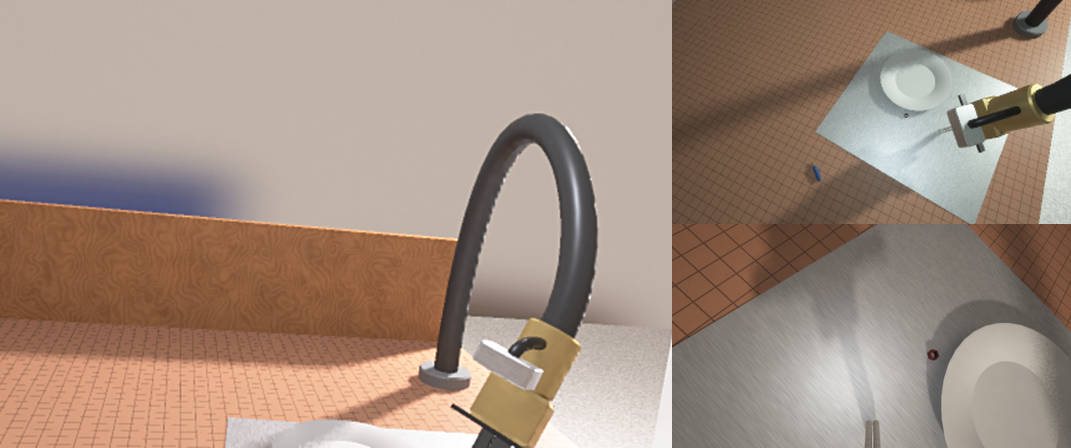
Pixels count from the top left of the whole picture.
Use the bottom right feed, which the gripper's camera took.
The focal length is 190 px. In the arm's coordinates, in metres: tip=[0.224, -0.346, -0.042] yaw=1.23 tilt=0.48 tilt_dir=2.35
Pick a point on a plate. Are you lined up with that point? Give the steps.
Plate: pixel (1007, 391)
Going straight down, the gripper lands at: (871, 426)
Error right in the image ≈ 0.145 m
Error up in the image ≈ 0.028 m
Image right, in the arm's axes = (cos(yaw), sin(yaw)) = (cos(1.23), sin(1.23)) = (0.334, 0.942)
Image up, in the arm's axes = (-sin(yaw), cos(yaw)) = (-0.942, 0.334)
Move = error right × image right + error up × image up = 0.145 × (0.334, 0.942) + 0.028 × (-0.942, 0.334) = (0.022, 0.146) m
Target = tip + move = (0.224, -0.346) + (0.022, 0.146) = (0.246, -0.200) m
Distance to move = √(0.022² + 0.146²) = 0.148 m
Lined up (within 0.02 m)? 0.148 ≥ 0.02, so no
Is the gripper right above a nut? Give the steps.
Nut: pixel (934, 353)
Going straight down, the gripper lands at: (871, 426)
Error right in the image ≈ 0.066 m
Error up in the image ≈ 0.066 m
Image right, in the arm's axes = (cos(yaw), sin(yaw)) = (cos(1.23), sin(1.23)) = (0.334, 0.942)
Image up, in the arm's axes = (-sin(yaw), cos(yaw)) = (-0.942, 0.334)
Move = error right × image right + error up × image up = 0.066 × (0.334, 0.942) + 0.066 × (-0.942, 0.334) = (-0.040, 0.084) m
Target = tip + move = (0.224, -0.346) + (-0.040, 0.084) = (0.184, -0.262) m
Distance to move = √((-0.040)² + 0.084²) = 0.093 m
Lined up (within 0.02 m)? 0.093 ≥ 0.02, so no
